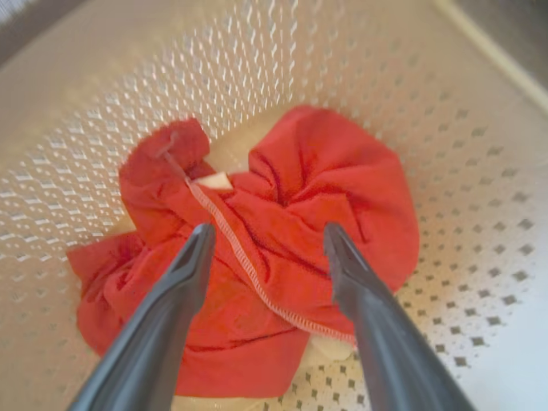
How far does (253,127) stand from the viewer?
234 mm

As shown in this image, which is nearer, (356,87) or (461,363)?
(461,363)

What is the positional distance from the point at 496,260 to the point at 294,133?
0.134m

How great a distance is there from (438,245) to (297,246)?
0.086 m

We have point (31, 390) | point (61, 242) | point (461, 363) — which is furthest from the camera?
point (61, 242)

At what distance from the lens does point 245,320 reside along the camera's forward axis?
18.1 centimetres

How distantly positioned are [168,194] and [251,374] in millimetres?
132

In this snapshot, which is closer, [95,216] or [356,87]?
[356,87]

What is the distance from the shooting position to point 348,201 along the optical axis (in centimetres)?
17.7

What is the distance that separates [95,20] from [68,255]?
0.244m

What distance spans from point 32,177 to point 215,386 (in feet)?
0.552

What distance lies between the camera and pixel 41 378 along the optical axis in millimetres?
170

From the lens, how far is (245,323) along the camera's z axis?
0.594ft

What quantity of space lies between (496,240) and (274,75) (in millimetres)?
164

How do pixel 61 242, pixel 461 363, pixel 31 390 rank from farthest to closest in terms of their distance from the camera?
pixel 61 242
pixel 31 390
pixel 461 363

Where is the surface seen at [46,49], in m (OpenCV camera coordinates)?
(-0.236, -0.162, 0.276)

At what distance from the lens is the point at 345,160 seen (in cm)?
17.9

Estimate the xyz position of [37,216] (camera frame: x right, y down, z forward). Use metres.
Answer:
(-0.147, 0.007, 0.172)

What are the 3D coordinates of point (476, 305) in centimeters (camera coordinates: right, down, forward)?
(10.1, 5.0, 13.7)

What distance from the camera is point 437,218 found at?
0.555ft

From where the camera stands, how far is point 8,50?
0.910 ft

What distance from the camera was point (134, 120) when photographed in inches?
6.88

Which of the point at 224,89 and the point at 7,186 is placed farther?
the point at 224,89
